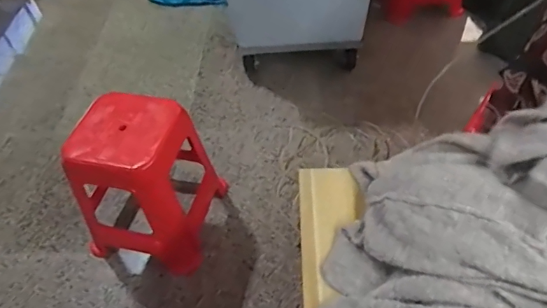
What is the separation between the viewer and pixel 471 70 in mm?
2139

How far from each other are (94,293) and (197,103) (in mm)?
973

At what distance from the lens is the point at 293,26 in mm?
1925

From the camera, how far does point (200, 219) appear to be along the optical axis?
5.088ft

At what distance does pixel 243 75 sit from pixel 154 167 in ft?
3.23

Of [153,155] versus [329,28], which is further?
[329,28]

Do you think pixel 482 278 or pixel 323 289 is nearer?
pixel 482 278

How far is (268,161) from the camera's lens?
74.61 inches

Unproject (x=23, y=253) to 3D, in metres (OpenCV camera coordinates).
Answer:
(-0.883, 0.349, 1.562)

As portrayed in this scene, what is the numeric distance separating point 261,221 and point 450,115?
3.933 feet

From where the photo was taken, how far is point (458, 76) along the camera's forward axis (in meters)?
2.16

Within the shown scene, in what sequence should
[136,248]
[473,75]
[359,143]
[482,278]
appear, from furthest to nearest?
1. [473,75]
2. [359,143]
3. [136,248]
4. [482,278]

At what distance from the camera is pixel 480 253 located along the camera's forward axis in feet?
2.29

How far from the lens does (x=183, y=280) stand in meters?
1.51

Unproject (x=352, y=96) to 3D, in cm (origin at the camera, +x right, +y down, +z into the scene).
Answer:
(40.9, -29.6, 229.8)

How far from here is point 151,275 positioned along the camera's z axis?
60.01 inches

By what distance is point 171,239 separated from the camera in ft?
4.77

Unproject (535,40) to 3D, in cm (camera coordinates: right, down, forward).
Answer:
(65.3, -28.3, 110.3)

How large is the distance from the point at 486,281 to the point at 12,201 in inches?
69.74

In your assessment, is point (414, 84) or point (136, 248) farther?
point (414, 84)

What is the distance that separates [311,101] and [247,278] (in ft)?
3.34

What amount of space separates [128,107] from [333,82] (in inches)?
43.68

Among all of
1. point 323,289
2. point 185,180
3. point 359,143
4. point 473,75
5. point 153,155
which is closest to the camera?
point 323,289
